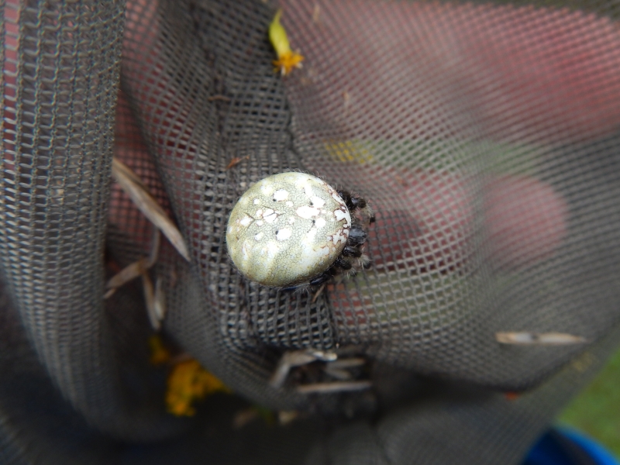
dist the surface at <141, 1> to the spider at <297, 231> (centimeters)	4.1
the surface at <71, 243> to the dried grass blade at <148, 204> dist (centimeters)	1.3
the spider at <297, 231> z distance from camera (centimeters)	6.9
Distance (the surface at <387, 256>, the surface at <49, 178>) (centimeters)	4.5
